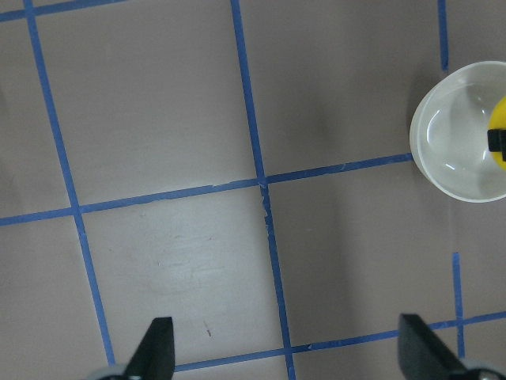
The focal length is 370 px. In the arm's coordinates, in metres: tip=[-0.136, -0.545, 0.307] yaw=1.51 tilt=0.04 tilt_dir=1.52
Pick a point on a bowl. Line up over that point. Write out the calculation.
Bowl: pixel (448, 142)
Where the gripper would land: (257, 208)
Offset right in the image ≈ 0.241 m
Offset up in the image ≈ 0.079 m
Image right, in the arm's axes = (cos(yaw), sin(yaw)) = (cos(1.51), sin(1.51)) = (0.061, 0.998)
Image up, in the arm's axes = (-sin(yaw), cos(yaw)) = (-0.998, 0.061)
Move = offset right · image right + offset up · image up = 0.241 · (0.061, 0.998) + 0.079 · (-0.998, 0.061) = (-0.064, 0.245) m
New position = tip + move = (-0.136, -0.545) + (-0.064, 0.245) = (-0.200, -0.300) m
Length of the move = √((-0.064)² + 0.245²) = 0.253 m
Lined up before the move (within 0.02 m)? 0.253 ≥ 0.02, so no
